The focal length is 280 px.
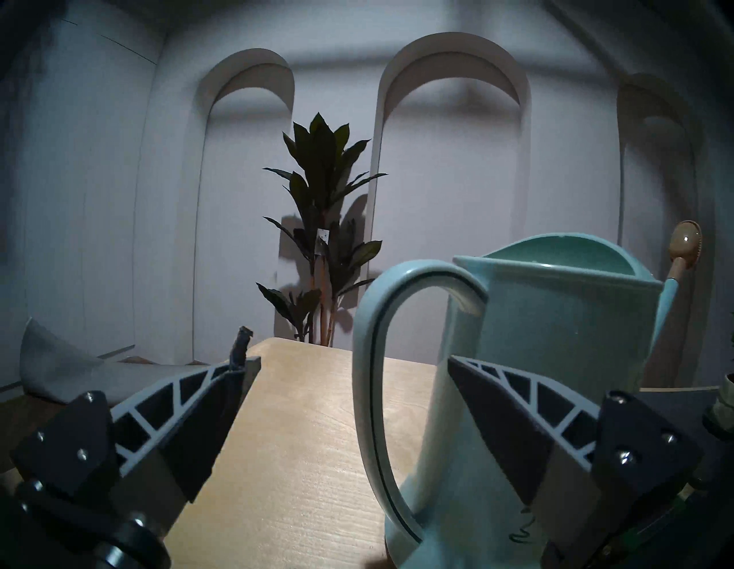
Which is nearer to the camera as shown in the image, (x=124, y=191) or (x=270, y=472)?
(x=270, y=472)

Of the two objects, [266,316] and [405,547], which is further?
[266,316]

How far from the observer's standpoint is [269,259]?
5.908 feet

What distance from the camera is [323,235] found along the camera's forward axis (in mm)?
1365

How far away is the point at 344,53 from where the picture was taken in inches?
55.75

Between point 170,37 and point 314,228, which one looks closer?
point 314,228

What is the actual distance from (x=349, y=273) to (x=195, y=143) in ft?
4.803

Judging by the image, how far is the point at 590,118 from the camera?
116.4cm

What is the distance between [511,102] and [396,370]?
1704 mm

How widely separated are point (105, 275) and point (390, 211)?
198.9 centimetres

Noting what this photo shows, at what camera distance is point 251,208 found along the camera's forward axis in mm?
1801

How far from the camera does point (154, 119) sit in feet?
5.708

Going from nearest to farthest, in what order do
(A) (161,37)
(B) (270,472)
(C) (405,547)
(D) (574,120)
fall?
(C) (405,547) < (B) (270,472) < (D) (574,120) < (A) (161,37)

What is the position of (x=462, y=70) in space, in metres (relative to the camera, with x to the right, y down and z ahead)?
(0.596, -1.239, 1.460)

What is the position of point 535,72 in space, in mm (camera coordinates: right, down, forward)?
(902, -1084, 1208)

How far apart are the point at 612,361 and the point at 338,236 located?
1365 millimetres

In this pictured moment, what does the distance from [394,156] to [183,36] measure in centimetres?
190.5

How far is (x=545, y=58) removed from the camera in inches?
46.58

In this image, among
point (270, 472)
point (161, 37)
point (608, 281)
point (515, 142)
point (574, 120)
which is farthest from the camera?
point (161, 37)

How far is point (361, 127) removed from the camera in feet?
4.701

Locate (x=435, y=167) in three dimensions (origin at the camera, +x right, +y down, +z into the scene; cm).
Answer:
(42.7, -65.6, 154.9)

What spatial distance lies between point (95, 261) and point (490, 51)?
2774 mm

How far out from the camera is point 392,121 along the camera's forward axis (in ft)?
5.184
